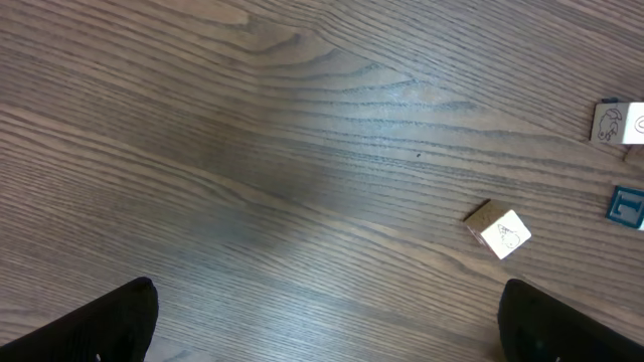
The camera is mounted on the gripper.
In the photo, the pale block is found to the right of the gripper.
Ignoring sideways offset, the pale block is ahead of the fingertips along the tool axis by 136mm.
